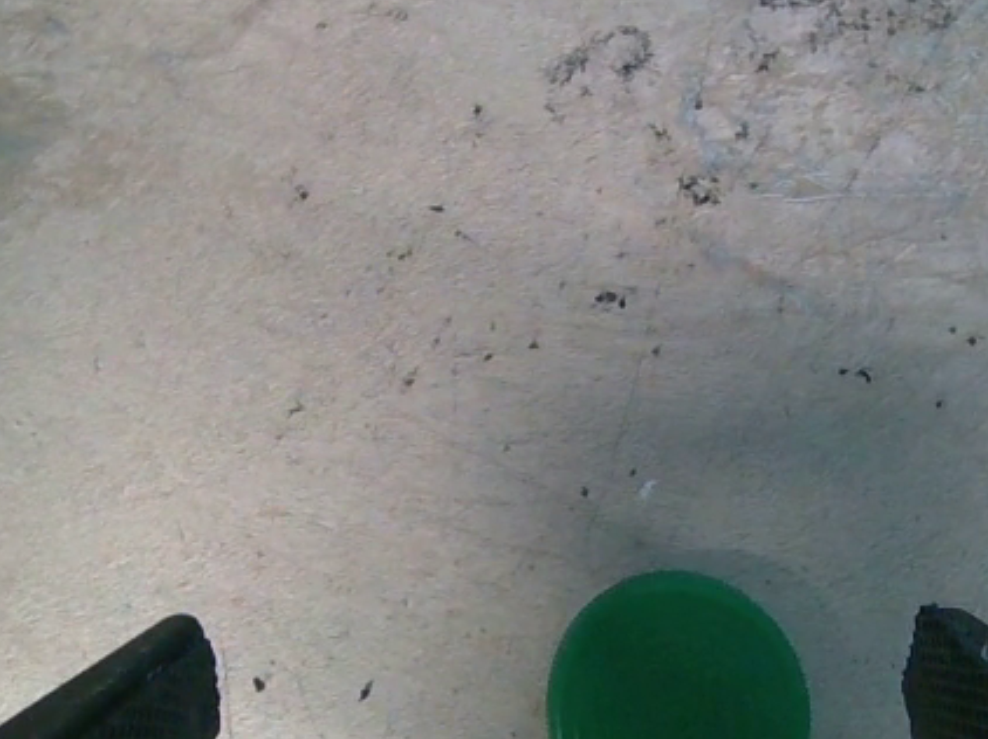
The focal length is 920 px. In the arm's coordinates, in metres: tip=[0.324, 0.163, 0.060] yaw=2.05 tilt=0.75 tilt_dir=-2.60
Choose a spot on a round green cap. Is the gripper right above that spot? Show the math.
Round green cap: at (682, 714)
Going straight down, the gripper lands at: (582, 643)
Gap right in the picture ≈ 0.014 m
Gap up in the picture ≈ -0.010 m
Picture right, in the arm's axes = (cos(yaw), sin(yaw)) = (cos(2.05), sin(2.05)) = (-0.461, 0.887)
Picture up, in the arm's axes = (-sin(yaw), cos(yaw)) = (-0.887, -0.461)
Move = gap right × picture right + gap up × picture up = 0.014 × (-0.461, 0.887) + (-0.010) × (-0.887, -0.461) = (0.002, 0.017) m
Goal = tip + move = (0.324, 0.163) + (0.002, 0.017) = (0.326, 0.180) m
Length of the move = √(0.002² + 0.017²) = 0.017 m
Lined up (within 0.02 m)? 0.017 < 0.02, so yes
